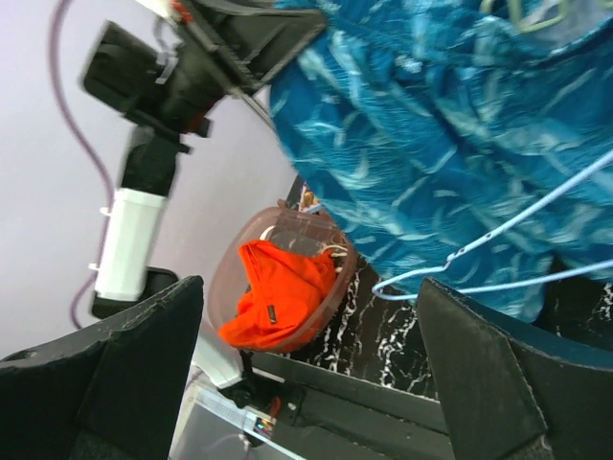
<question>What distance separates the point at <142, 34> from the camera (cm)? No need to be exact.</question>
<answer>It's roughly 95 centimeters from the lens.</answer>
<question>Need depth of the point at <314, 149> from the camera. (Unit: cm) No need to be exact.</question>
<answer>About 35 centimeters from the camera.</answer>
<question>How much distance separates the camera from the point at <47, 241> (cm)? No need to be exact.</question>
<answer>The camera is 80 centimeters from the point at <47, 241>.</answer>
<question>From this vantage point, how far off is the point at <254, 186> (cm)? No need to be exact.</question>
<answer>119 centimeters, roughly.</answer>
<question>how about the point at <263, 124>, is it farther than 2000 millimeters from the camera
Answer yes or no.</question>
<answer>no</answer>
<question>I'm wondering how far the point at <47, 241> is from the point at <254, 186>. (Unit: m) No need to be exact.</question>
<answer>0.58 meters or so.</answer>
